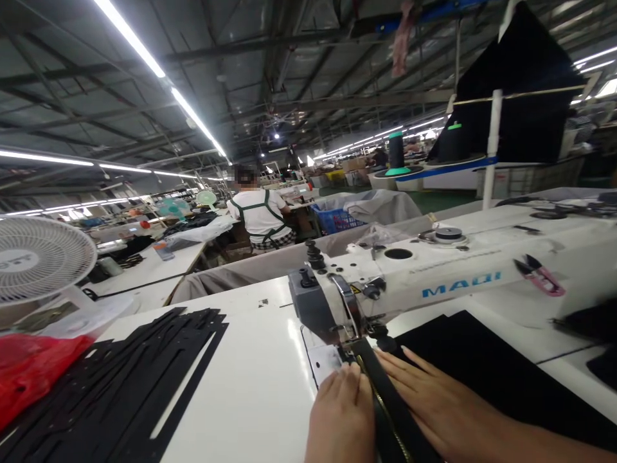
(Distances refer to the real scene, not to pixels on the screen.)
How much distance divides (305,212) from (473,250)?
7.035ft

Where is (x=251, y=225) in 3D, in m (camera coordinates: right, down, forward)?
(-0.440, -0.057, 1.501)

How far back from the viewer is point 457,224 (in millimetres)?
326

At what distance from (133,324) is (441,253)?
2.466ft

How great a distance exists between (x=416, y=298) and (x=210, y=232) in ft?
4.942

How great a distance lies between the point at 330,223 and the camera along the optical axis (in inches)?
61.44

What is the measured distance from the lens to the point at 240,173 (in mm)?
1445

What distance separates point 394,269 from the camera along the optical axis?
22.8 cm

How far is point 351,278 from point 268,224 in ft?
4.357

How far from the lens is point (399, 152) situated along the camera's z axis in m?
0.527

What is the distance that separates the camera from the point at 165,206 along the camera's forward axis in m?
2.315

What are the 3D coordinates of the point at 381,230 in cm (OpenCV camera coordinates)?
(36.1, -0.4, 103.1)

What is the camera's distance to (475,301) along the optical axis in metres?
0.394

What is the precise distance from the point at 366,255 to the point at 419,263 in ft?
0.191

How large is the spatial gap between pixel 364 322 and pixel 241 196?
57.19 inches

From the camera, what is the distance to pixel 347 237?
3.443ft

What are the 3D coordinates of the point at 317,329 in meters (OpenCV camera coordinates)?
(0.010, 0.149, 0.230)

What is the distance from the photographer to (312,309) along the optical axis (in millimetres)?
220
